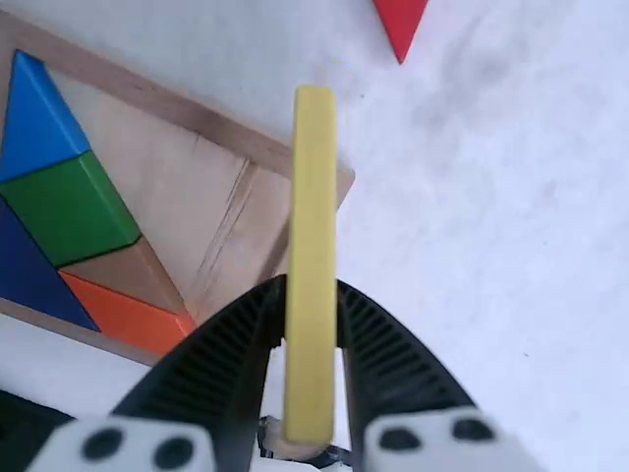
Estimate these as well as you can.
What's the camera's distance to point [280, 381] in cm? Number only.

20.4

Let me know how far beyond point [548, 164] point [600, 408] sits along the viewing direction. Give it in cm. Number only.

5.1

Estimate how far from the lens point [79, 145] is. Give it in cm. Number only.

15.0

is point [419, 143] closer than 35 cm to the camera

Yes

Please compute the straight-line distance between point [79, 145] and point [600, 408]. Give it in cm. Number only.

24.1

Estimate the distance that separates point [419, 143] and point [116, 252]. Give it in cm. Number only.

11.8

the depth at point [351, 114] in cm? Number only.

14.6

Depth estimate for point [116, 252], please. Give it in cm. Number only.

16.7

